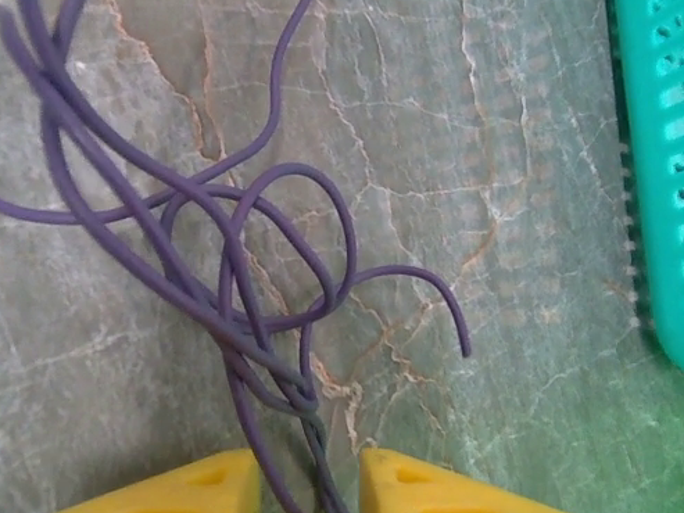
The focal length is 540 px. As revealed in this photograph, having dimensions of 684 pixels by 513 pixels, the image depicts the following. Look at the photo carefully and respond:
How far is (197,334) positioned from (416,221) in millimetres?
60

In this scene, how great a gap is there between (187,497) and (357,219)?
6.8cm

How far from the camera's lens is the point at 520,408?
0.142 metres

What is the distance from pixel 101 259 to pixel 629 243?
16.6 cm

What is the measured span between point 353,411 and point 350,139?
59 mm

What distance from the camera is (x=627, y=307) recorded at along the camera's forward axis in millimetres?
179

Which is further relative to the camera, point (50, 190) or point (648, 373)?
point (648, 373)

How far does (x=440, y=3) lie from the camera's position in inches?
5.81

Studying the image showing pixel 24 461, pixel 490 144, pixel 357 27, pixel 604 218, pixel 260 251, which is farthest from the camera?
pixel 604 218

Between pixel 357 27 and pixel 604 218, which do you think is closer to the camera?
pixel 357 27

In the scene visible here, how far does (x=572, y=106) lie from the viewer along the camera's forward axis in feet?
0.582

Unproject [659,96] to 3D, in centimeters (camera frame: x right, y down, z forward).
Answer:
(9.8, -4.9, 17.4)

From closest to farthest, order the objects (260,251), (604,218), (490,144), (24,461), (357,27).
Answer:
(24,461)
(260,251)
(357,27)
(490,144)
(604,218)

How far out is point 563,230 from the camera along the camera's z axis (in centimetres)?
16.4

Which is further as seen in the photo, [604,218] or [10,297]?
[604,218]

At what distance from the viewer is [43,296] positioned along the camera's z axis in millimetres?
82

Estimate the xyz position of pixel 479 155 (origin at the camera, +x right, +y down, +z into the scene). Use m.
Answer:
(0.036, -0.027, 0.147)

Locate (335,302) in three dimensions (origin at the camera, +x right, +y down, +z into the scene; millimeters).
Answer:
(-2, 9, 109)

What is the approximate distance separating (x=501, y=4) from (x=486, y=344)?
10.0 cm

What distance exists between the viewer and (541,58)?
0.171 metres

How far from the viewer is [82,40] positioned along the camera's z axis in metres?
0.091

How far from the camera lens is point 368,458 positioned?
0.085 metres
